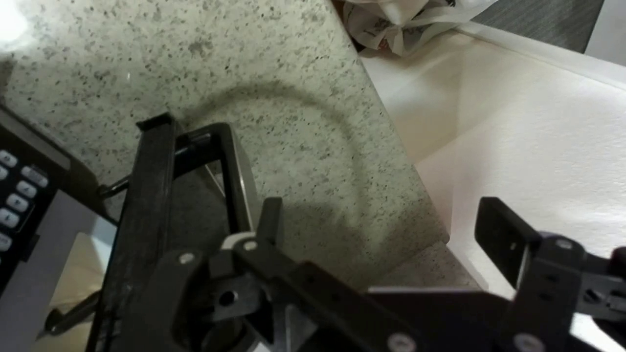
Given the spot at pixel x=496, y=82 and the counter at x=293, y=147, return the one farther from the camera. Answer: the spot at pixel x=496, y=82
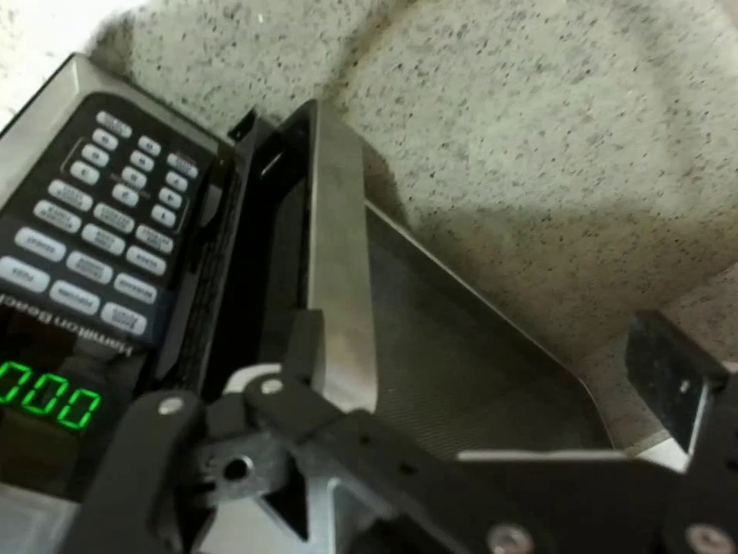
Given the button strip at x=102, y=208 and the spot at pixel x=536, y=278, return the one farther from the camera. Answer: the spot at pixel x=536, y=278
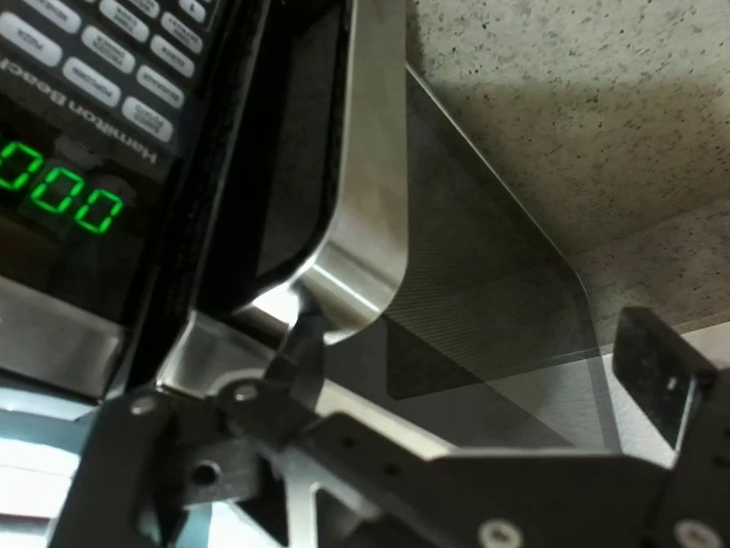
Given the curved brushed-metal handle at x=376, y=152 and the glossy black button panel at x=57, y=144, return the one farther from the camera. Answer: the curved brushed-metal handle
